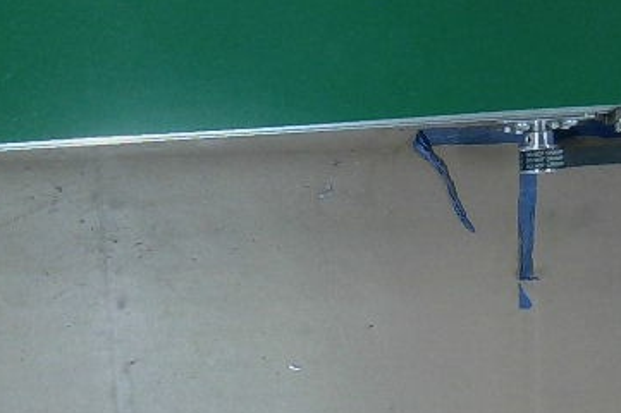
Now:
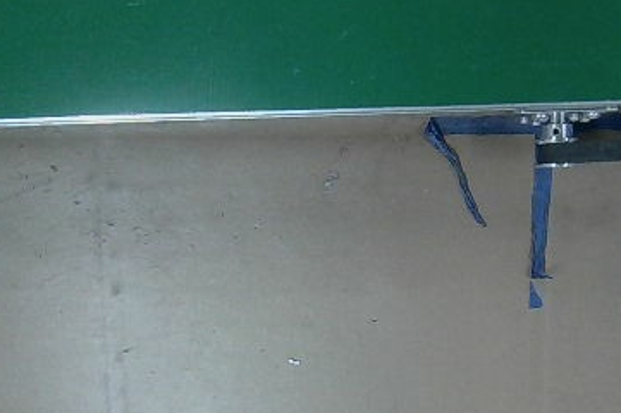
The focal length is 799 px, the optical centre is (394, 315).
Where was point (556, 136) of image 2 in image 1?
[538, 144]
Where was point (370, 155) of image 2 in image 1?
[362, 167]
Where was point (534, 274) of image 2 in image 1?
[522, 276]
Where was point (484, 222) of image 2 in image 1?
[473, 228]
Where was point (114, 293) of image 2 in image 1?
[119, 307]
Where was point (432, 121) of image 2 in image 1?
[420, 133]
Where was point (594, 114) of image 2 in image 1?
[572, 121]
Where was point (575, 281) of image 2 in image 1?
[562, 281]
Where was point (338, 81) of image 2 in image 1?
[329, 97]
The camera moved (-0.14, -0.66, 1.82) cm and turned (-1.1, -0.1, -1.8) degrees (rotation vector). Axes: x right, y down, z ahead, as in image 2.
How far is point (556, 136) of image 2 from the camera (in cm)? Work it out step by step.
In image 1: (538, 144)
Lens distortion: small
With the camera's turn undone = (538, 144) rotated by (1.1, 0.1, 1.8) degrees = (546, 132)
Shift in x = 546 − 556 = -10 px
Pixels from centre = 546 − 394 = 152 px
Depth = (focal length × move right − pixels from centre × move ahead) / shift = (799 × (-0.14) − 152 × 1.82) / (-10) = (-111.86 − 276.64) / (-10) = -388.5 / (-10) = 38.9 cm
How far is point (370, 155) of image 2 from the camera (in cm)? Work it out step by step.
In image 1: (362, 167)
Lens distortion: small
With the camera's turn undone = (362, 167) rotated by (1.1, 0.1, 1.8) degrees = (368, 150)
Shift in y = 150 − 155 = -5 px, too small to triangulate
Depth by eye ≈ 44.2 cm
